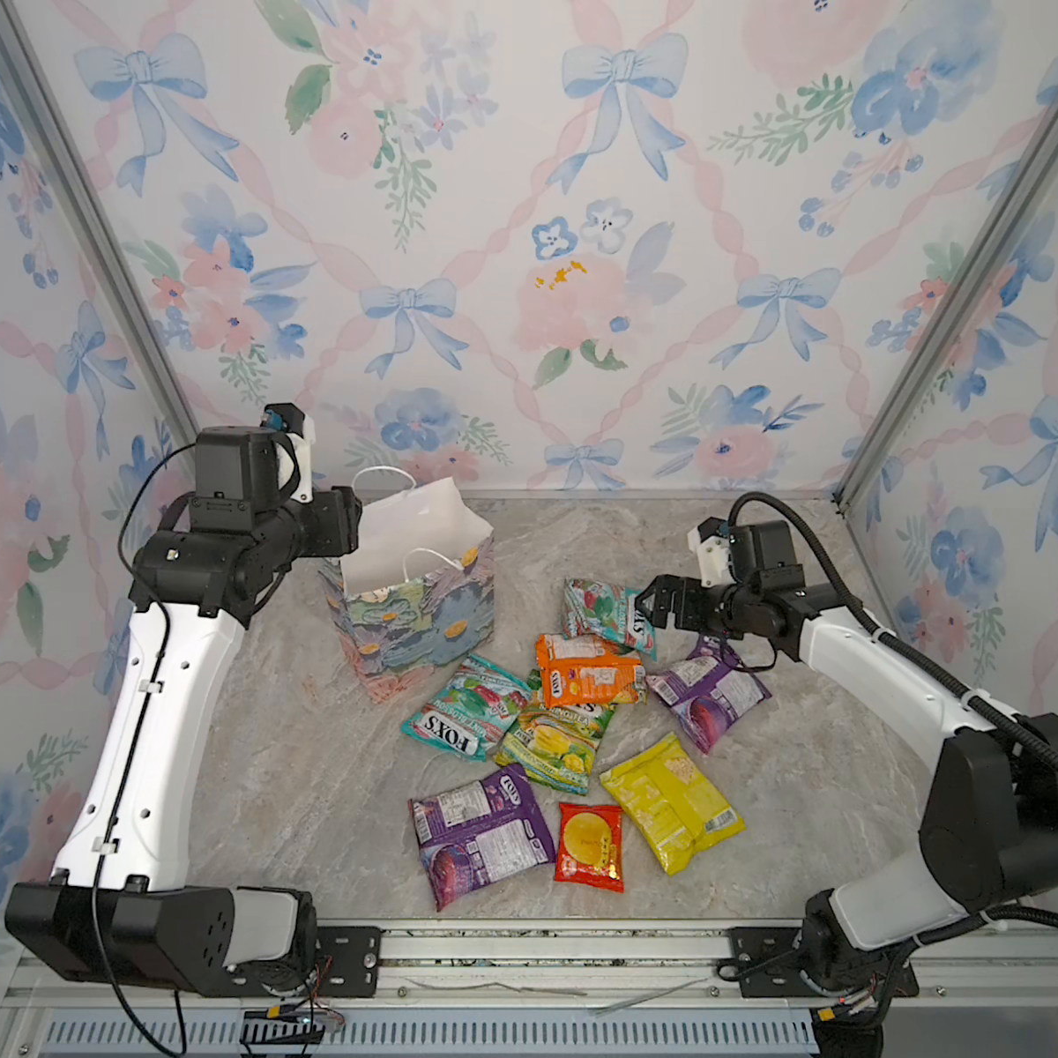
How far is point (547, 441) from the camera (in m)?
1.179
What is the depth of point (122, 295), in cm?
92.6
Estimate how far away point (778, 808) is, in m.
0.871
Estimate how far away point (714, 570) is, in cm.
112.8
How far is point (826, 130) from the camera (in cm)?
81.3
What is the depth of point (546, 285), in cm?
96.4
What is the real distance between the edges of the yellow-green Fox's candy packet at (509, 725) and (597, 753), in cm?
12.5
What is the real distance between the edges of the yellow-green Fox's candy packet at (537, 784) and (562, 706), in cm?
11.1
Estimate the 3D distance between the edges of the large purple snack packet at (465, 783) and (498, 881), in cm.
12.2
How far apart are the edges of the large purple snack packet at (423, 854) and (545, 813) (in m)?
0.164
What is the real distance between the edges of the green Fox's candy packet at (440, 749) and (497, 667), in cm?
14.1
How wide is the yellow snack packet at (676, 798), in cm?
11.9
